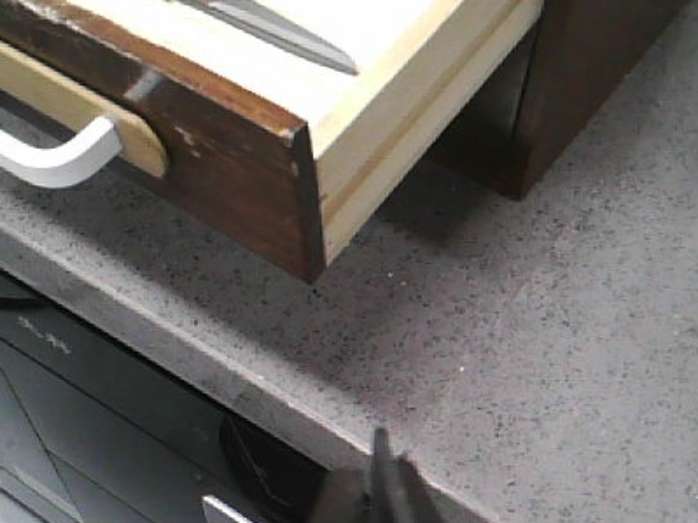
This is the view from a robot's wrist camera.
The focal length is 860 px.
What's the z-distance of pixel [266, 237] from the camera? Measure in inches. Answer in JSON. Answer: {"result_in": 11.9}
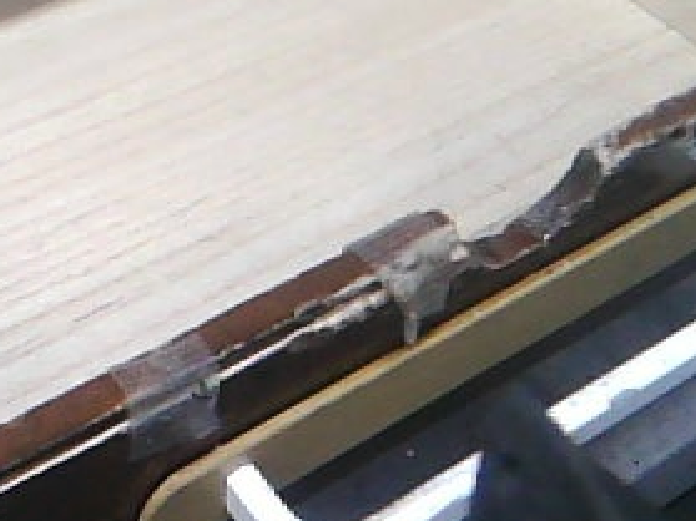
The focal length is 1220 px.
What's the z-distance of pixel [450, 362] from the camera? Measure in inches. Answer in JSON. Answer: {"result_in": 11.5}
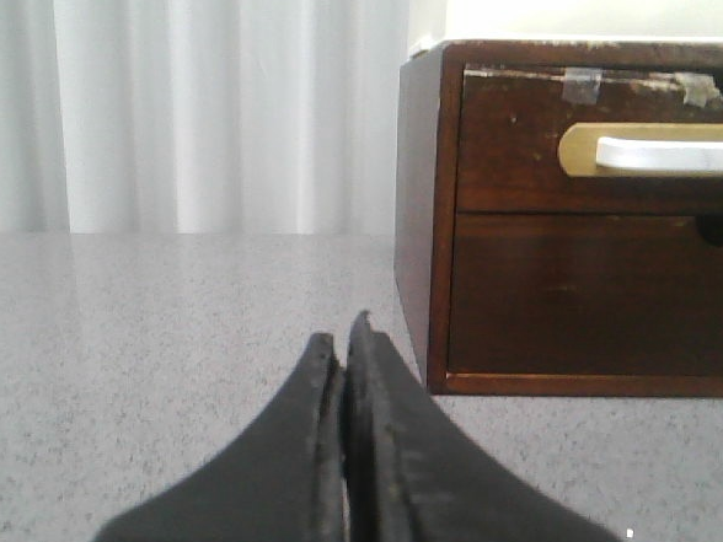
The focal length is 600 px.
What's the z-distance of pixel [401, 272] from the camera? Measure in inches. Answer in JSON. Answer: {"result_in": 21.4}
